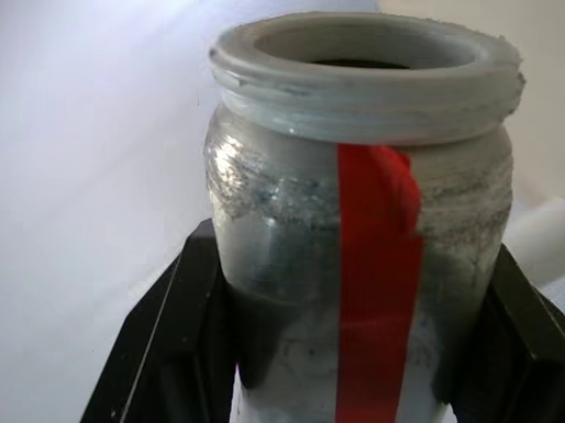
Is the separation between pixel (x=406, y=41) and the camera under 10 centimetres? yes
Depth reading at pixel (x=294, y=409), in centimeters? 7.2 centimetres
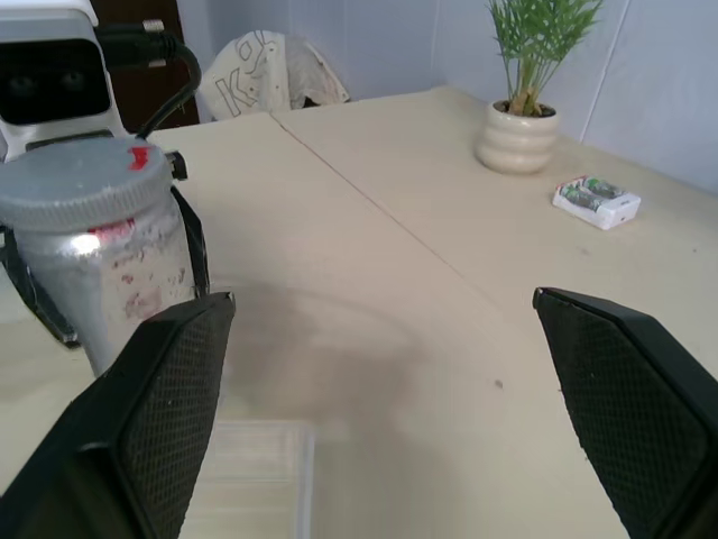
Is the separation between pixel (x=583, y=339) and the camera under 5 centimetres? no
Depth reading at pixel (x=616, y=220), in centimeters? 48.5 centimetres
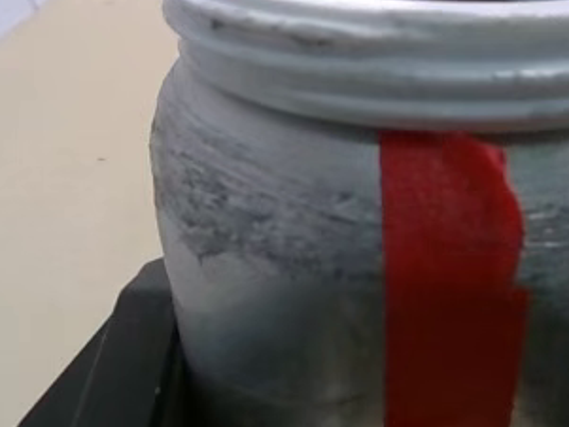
Is the separation between pixel (x=21, y=27) and the camera under 180 centimetres? yes
Depth reading at pixel (x=312, y=65), in centimeters? 5.2 centimetres
